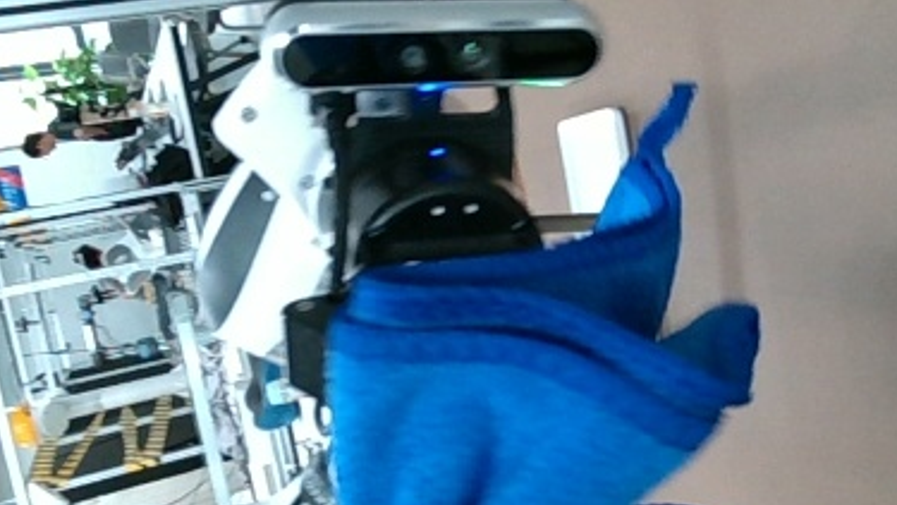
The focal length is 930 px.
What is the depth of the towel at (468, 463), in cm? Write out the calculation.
Physical size ≈ 6.0 cm
Edge pixels: (335, 480), (710, 433)
Size in pixels = sqrt((710 - 335)^2 + (480 - 433)^2) = 378 px
Distance = focal length * physical size / size in pixels = 930 * 6.0 / 378 = 14.8 cm
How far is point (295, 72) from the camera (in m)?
0.250
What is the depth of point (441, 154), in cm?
26.3
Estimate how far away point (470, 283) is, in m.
0.151
